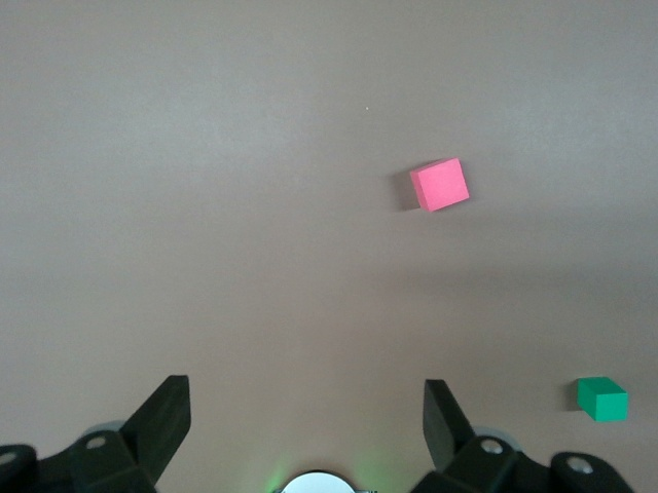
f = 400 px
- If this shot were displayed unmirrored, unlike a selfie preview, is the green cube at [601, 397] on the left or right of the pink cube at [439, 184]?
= right
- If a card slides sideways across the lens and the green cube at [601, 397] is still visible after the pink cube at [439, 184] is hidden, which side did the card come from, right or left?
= left
